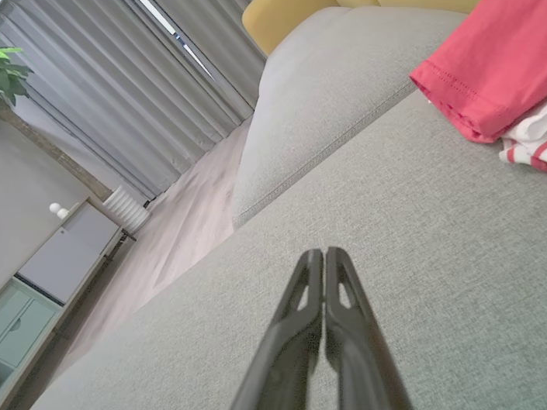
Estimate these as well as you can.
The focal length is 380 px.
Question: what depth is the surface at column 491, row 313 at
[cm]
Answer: I'd say 15.8 centimeters.

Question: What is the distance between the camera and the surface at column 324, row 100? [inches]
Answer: I'd estimate 27.0 inches.

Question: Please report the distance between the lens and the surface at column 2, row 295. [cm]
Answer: Close to 214.4 centimeters.

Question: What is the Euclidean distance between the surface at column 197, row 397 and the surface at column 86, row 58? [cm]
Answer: About 399.9 centimeters, straight-line.

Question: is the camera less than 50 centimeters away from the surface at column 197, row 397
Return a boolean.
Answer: True

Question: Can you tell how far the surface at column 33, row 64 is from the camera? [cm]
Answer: Its depth is about 369.8 centimeters.

